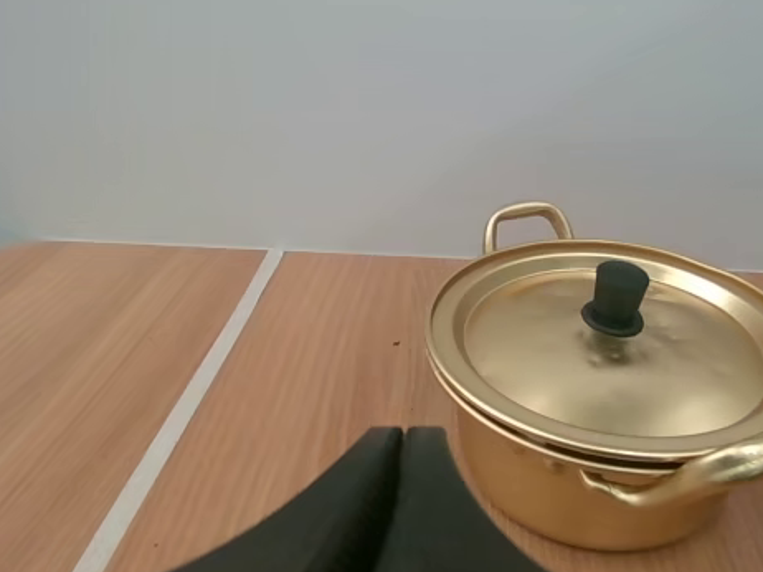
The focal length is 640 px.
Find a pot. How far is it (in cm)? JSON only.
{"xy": [626, 382], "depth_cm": 25.4}
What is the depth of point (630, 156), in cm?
45.4
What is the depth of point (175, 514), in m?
0.28
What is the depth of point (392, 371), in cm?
37.5
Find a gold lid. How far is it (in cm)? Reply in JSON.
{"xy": [719, 371], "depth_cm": 26.4}
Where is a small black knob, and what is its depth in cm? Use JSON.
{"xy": [613, 313], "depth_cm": 27.6}
